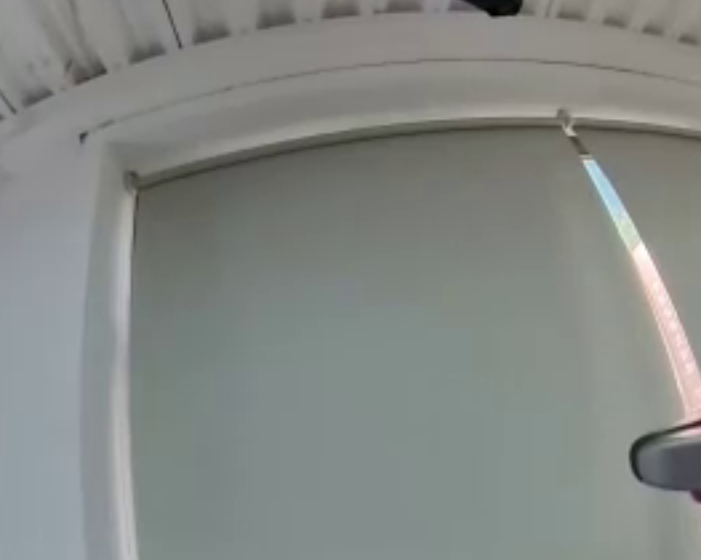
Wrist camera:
Find which of the spot at (393, 537) and the spot at (454, 433) lies farther from the camera.
Answer:
The spot at (454, 433).
Find which of the spot at (403, 204) and the spot at (273, 364) lies farther from the camera.
Answer:
The spot at (403, 204).
Find which of the spot at (174, 182) and the spot at (259, 550) lies farther from the camera.
Answer:
The spot at (174, 182).
please estimate depth for the spot at (649, 396)
(in cm) Roughly is fine.
Answer:
109 cm.
Taking depth into account, what's the distance between the spot at (273, 364) and the spot at (403, 204) (cm)? Roughly is fine.
Answer:
73 cm.
